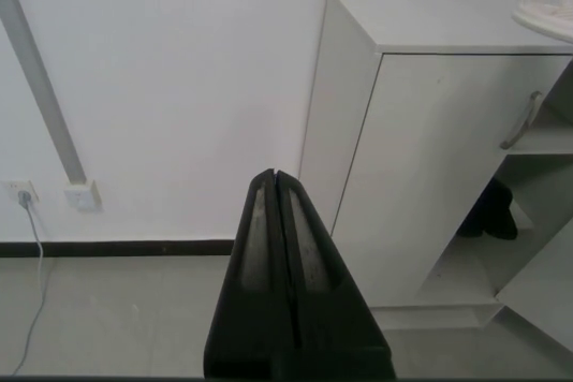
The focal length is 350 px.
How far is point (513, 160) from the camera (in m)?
0.77
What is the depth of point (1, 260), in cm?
100.3
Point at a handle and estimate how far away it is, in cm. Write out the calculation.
Pixel: (528, 117)
Opposite edges: (507, 148), (541, 94)
Apparent size = √((541 − 507)² + (148 − 94)²) = 64 px
Actual size ≈ 7.7 cm
Distance from the camera = focal length × actual size / apparent size = 350 × 7.7 / 64 = 42.1 cm
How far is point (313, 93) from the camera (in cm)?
65.8
